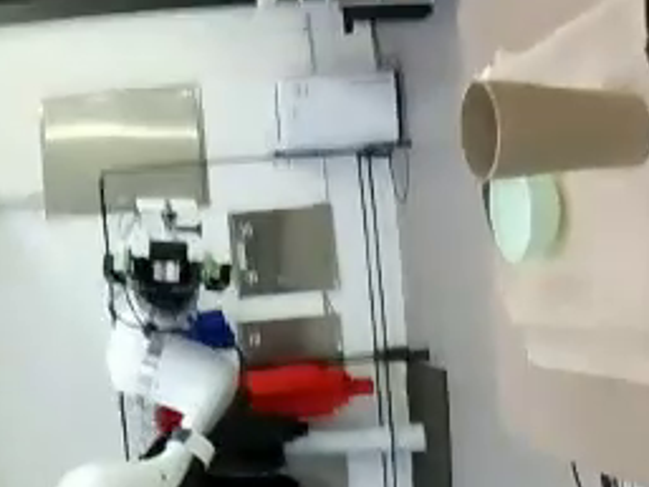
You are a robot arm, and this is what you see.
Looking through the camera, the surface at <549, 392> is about 1.0 m away.
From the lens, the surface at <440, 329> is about 4.1 m away.
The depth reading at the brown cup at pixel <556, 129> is 0.8 m.
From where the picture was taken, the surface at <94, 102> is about 4.2 m away.
